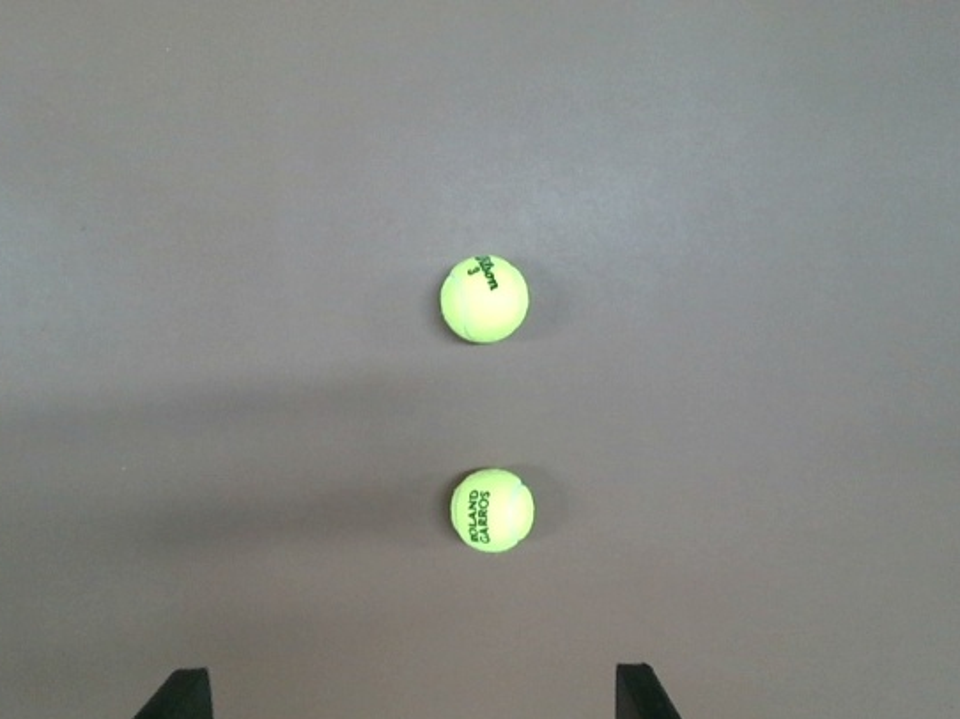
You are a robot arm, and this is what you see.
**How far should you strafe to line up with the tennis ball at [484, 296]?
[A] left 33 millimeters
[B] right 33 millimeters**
[B] right 33 millimeters

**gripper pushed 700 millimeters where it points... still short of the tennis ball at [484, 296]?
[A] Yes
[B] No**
[B] No

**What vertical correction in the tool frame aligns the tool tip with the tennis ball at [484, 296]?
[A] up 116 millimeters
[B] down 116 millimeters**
[A] up 116 millimeters

